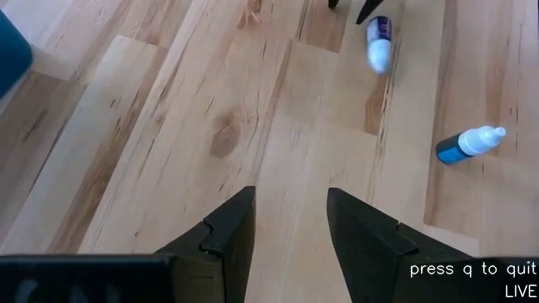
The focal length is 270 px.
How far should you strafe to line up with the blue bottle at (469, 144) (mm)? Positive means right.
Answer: 125
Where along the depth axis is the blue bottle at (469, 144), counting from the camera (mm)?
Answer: 184
